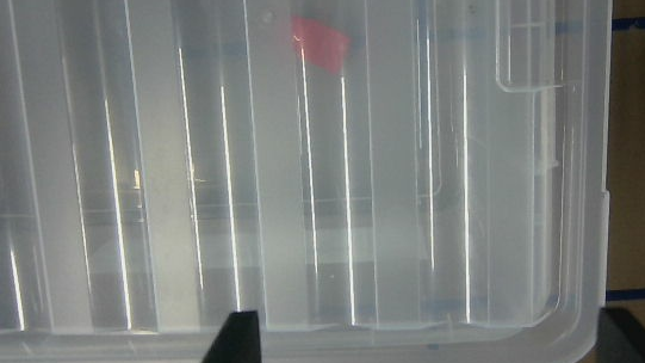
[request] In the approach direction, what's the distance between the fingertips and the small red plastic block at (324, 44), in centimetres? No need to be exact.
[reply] 22 centimetres.
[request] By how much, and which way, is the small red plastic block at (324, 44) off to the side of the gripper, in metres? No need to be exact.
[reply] Left: 0.05 metres.
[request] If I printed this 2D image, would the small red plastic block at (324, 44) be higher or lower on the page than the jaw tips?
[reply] Higher.
